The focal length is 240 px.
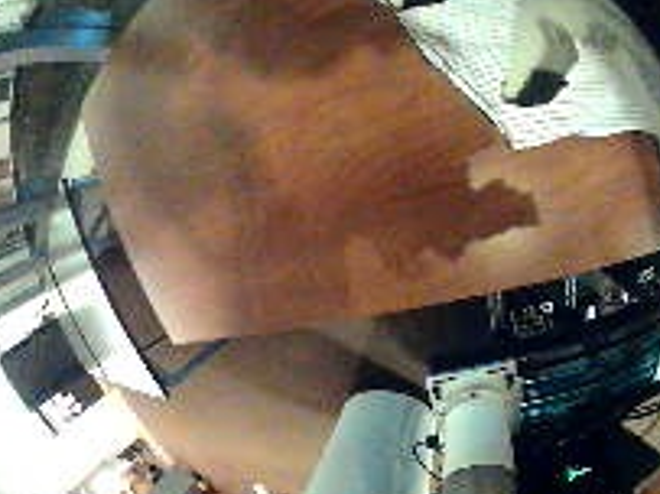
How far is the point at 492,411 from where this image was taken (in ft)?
0.798

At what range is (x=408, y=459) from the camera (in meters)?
0.672

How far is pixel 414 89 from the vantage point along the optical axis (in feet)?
0.642

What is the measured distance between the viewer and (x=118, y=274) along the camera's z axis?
176.5cm

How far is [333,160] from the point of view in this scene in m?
0.235

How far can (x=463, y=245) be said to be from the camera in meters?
0.214

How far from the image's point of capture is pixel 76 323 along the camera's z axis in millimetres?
798

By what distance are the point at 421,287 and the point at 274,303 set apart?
0.178 meters

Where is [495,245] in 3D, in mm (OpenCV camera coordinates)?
(151, -7, 203)

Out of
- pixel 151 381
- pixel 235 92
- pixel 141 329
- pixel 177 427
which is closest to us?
pixel 235 92

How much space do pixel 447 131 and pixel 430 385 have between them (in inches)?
12.21

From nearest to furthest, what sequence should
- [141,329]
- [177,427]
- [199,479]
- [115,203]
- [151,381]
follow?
[115,203], [151,381], [141,329], [177,427], [199,479]

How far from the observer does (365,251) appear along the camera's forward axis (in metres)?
0.246

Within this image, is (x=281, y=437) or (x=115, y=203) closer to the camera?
(x=115, y=203)

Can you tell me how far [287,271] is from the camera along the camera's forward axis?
0.282 meters

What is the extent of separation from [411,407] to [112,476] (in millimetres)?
8072

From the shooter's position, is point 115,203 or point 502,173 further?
point 115,203

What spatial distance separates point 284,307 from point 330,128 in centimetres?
21.0

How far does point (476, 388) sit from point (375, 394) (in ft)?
2.913

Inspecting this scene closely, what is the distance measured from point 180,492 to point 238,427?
4.030m

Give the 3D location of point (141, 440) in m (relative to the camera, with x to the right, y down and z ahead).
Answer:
(-5.269, 5.231, 4.116)

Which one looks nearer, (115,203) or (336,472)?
(115,203)

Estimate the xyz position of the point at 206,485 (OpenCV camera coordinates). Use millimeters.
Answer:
(-2610, 5119, 3199)
